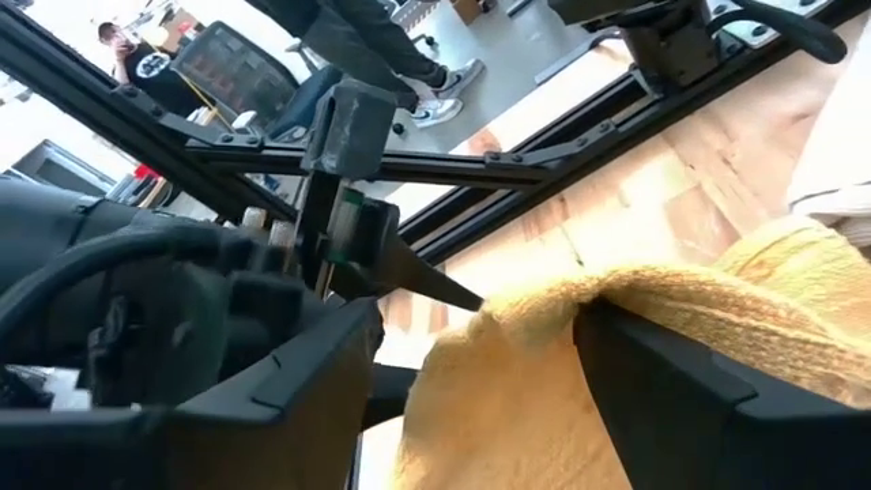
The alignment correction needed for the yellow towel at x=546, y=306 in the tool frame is 14 mm to the right and 10 mm up.
